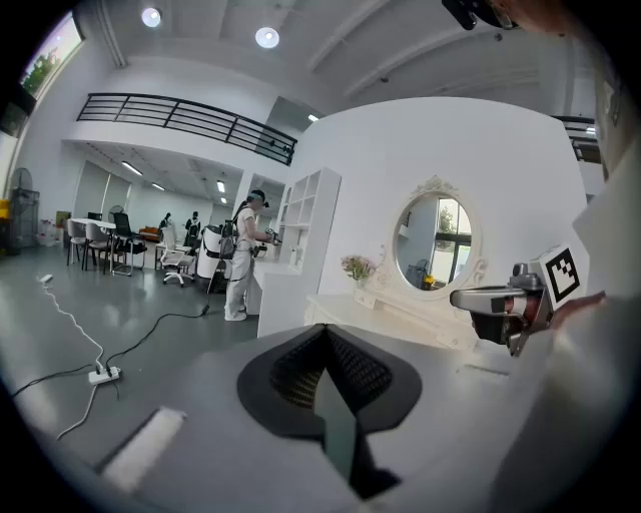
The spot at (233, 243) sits 150 cm from the camera.
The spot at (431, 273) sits 76 cm from the camera.
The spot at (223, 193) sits 379 cm from the camera.
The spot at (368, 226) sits 119 cm from the camera.
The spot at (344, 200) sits 146 cm from the camera.
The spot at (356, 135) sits 143 cm from the camera.
